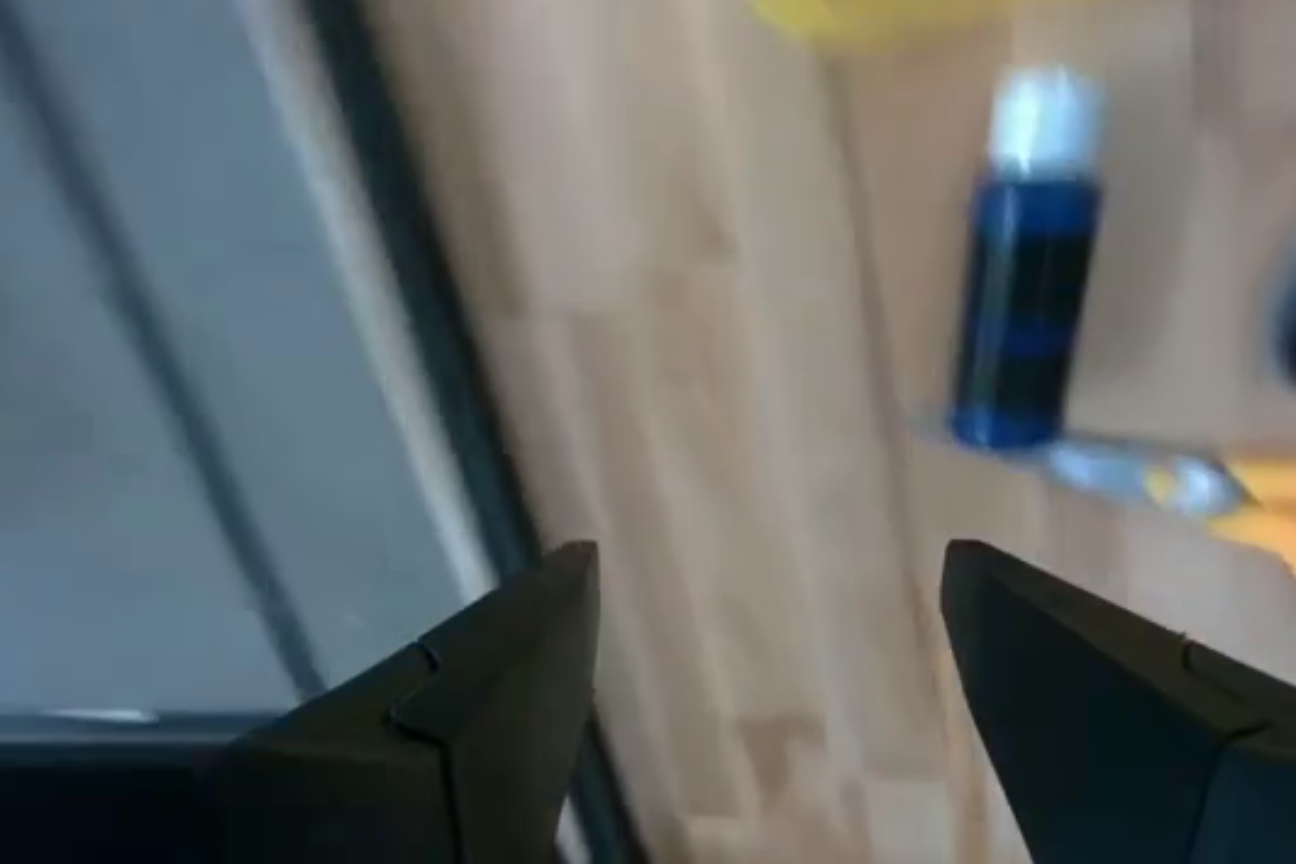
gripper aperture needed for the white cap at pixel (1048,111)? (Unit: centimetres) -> 2.9 centimetres
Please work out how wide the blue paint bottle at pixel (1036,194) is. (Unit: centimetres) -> 3.1 centimetres
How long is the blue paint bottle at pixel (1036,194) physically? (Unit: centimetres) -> 10.6 centimetres
